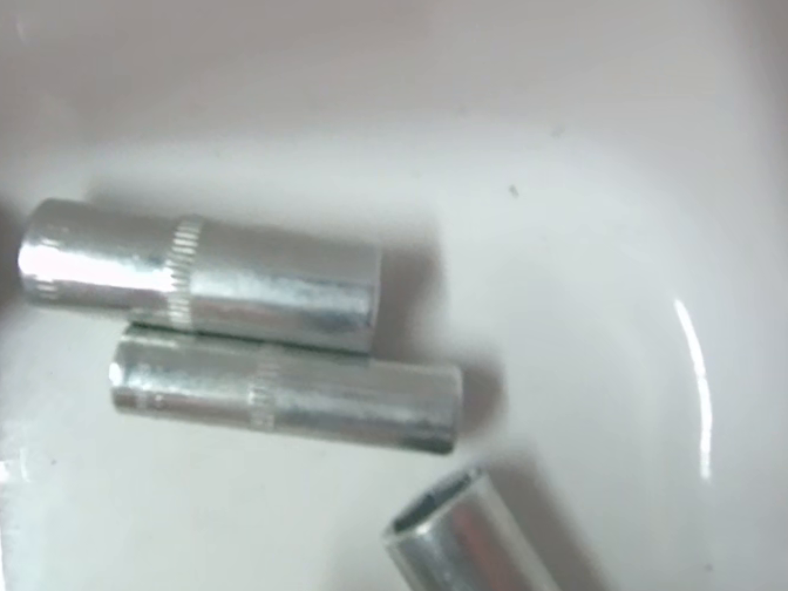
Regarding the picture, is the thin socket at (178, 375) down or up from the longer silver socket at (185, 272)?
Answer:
down
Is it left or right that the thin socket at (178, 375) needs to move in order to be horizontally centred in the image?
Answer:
right
